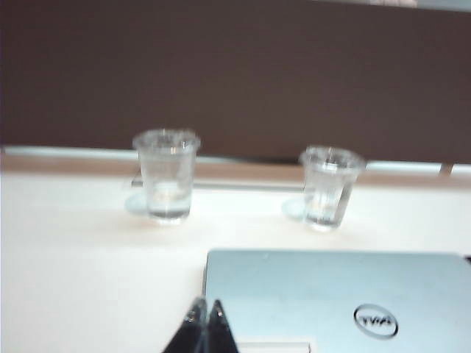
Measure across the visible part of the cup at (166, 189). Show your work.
Real size ≈ 14.1 cm
Endpoints: (166, 129), (166, 223)
Apparent size = 223 − 129 = 94 px
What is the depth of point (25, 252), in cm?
41.8
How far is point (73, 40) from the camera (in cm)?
62.7
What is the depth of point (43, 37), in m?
0.62
